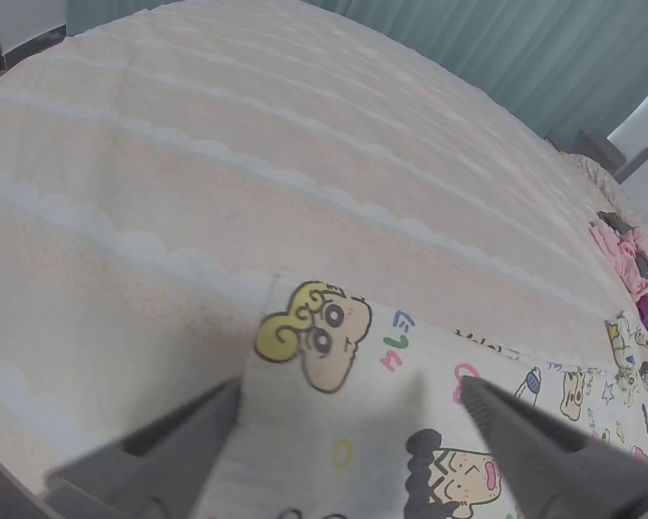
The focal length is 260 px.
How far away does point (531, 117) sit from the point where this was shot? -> 111.1 cm.
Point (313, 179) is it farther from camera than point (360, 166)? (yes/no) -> No.
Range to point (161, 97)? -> 16.9 cm.
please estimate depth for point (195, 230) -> 12.2 cm.
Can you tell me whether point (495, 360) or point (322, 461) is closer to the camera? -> Point (322, 461).
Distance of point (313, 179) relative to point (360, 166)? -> 4.8 cm.
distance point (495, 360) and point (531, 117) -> 169.0 cm.
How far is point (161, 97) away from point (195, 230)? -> 13.6 cm.
